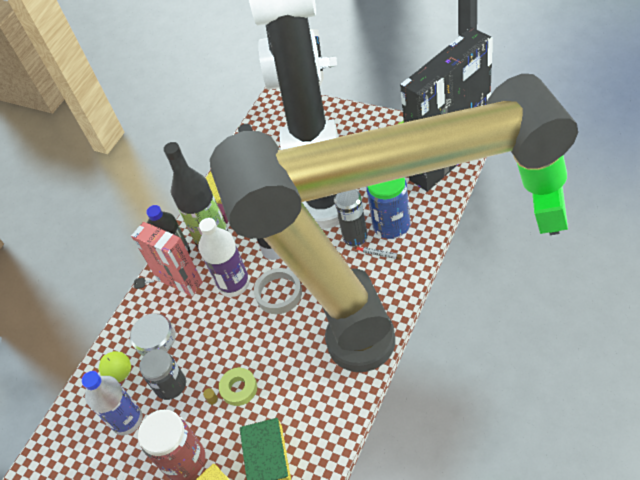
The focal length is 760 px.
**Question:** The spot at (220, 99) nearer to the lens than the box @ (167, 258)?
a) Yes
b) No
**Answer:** b

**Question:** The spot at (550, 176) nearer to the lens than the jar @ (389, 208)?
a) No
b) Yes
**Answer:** b

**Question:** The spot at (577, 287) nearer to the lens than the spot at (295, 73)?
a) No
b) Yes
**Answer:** a

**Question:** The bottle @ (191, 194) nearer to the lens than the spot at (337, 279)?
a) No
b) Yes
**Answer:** a

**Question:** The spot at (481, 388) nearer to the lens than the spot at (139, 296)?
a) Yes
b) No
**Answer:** b

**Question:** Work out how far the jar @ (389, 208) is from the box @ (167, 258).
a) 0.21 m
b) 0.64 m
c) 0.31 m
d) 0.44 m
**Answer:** d

